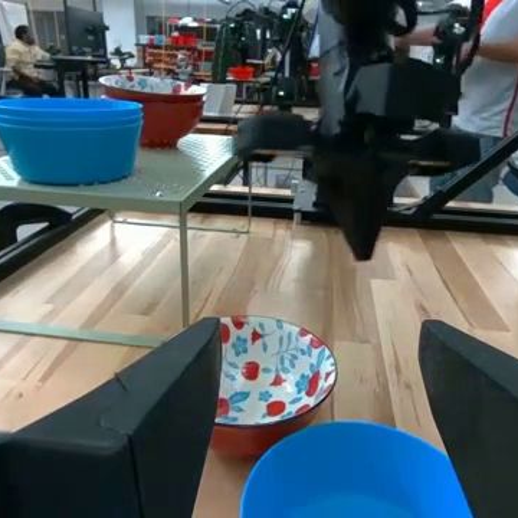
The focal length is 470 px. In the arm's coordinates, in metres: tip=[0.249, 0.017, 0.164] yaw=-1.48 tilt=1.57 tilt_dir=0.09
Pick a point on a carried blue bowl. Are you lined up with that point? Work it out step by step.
Carried blue bowl: at (76, 112)
Going straight down, the gripper lands: below the picture
Error right in the picture: about -0.172 m
Error up in the picture: about 0.270 m
Picture right, in the arm's axes = (cos(yaw), sin(yaw)) = (cos(-1.48), sin(-1.48)) = (0.091, -0.996)
Picture up, in the arm's axes = (-sin(yaw), cos(yaw)) = (0.996, 0.091)
Move = error right * picture right + error up * picture up = -0.172 * (0.091, -0.996) + 0.270 * (0.996, 0.091) = (0.253, 0.196) m
Target = tip + move = (0.249, 0.017) + (0.253, 0.196) = (0.502, 0.213) m
Length of the move = sqrt(0.253^2 + 0.196^2) = 0.320 m
Lined up (within 0.02 m)? 0.320 >= 0.02, so no
